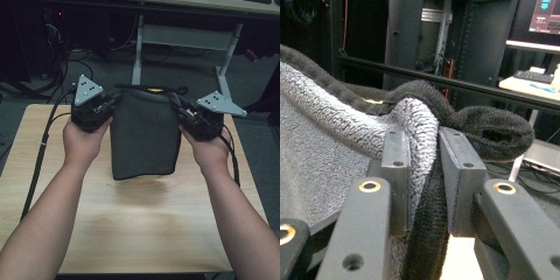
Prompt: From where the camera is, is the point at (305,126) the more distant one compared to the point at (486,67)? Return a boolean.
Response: false

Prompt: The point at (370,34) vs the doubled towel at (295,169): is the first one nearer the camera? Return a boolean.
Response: false

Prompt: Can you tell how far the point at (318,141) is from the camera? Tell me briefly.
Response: The camera sees the point at (318,141) at a depth of 14.4 centimetres.

